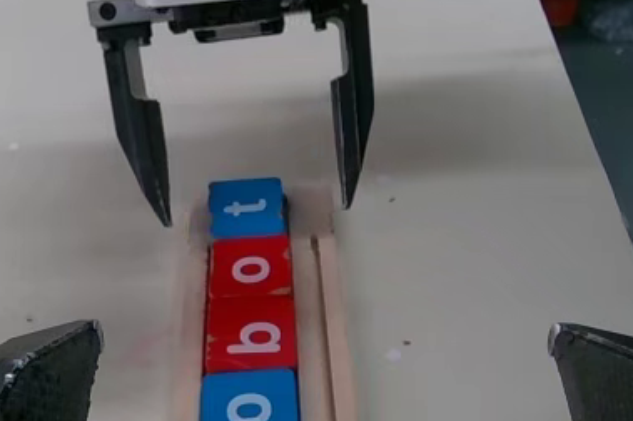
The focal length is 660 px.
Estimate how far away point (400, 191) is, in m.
0.28
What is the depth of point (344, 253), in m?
0.26
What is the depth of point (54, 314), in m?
0.25
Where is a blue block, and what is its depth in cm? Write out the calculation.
Pixel: (251, 416)
Edge pixels: (201, 417), (298, 409)
Apparent size = √((298 − 201)² + (417 − 409)²) = 97 px
Physical size ≈ 3.1 cm
Depth = focal length × physical size ÷ apparent size = 660 × 3.1 ÷ 97 = 21.1 cm
